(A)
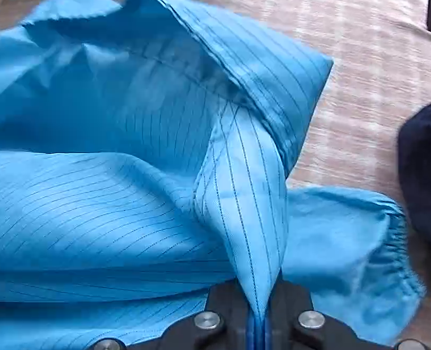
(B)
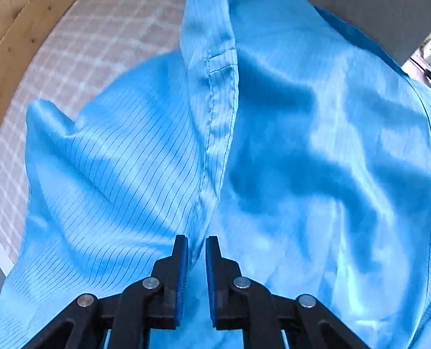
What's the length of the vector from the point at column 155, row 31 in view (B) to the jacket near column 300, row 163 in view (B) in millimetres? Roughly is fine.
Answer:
~227 mm
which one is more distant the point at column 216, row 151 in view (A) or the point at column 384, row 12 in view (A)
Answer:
The point at column 384, row 12 in view (A)
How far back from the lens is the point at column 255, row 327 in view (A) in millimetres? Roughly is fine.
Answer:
~81 mm
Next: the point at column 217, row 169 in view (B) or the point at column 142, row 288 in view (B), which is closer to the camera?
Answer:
The point at column 142, row 288 in view (B)
